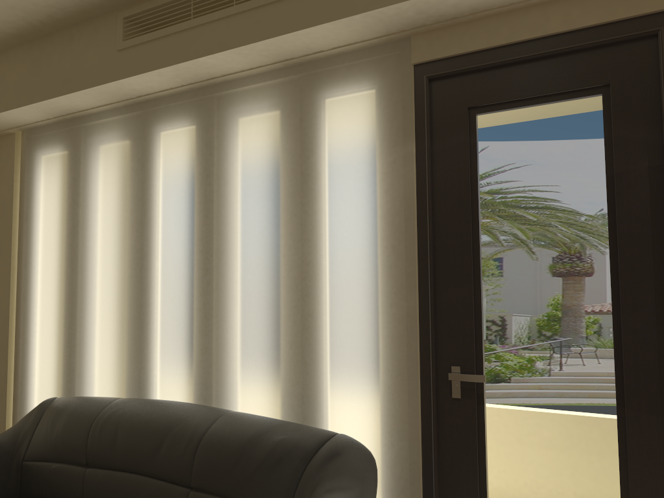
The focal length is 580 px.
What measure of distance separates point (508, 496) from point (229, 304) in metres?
1.57

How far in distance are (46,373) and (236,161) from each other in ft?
6.36

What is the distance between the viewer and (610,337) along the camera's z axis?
2.16 meters

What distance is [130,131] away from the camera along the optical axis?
11.2ft

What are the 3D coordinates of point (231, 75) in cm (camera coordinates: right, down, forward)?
(-53, -91, 301)

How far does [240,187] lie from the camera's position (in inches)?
117

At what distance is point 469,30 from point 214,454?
2093 mm

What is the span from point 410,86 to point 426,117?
160 mm

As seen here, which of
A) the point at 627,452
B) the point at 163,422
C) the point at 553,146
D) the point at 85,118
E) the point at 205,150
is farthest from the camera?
the point at 85,118

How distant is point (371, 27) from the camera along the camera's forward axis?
8.17 ft

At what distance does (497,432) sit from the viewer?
2.34 meters

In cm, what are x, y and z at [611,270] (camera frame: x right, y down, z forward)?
(105, 8, 215)

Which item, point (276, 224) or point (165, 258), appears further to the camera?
point (165, 258)

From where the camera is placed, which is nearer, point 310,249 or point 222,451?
point 222,451

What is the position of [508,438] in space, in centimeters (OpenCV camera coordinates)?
(71, 76, 232)

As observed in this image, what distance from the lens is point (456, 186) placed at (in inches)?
96.6

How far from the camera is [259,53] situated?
2.75 m

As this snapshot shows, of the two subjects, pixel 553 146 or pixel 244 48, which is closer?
pixel 553 146

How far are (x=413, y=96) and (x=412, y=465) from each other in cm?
160

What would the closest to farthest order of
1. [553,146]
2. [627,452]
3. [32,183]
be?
[627,452] < [553,146] < [32,183]

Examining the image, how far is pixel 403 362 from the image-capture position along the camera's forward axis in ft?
8.14

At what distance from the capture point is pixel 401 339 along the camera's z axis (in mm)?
2490

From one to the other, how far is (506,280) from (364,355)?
2.30 ft
